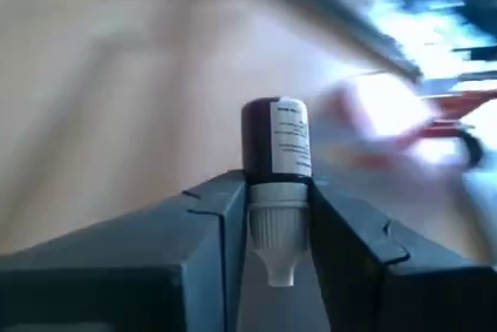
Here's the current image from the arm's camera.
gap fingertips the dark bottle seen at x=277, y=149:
15 mm
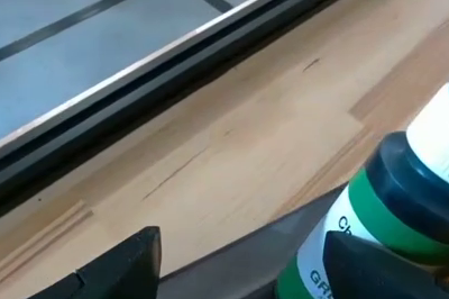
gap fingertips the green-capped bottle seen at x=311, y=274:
31 mm
